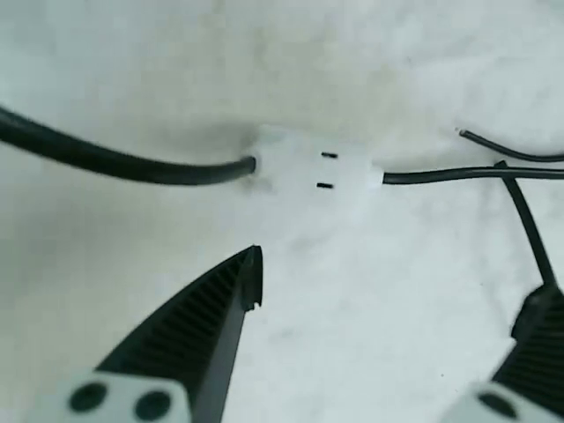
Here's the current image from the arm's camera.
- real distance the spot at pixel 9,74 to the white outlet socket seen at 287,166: 11.4 cm
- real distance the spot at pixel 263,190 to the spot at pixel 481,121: 10.2 cm
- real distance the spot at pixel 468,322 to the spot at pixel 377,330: 4.4 cm
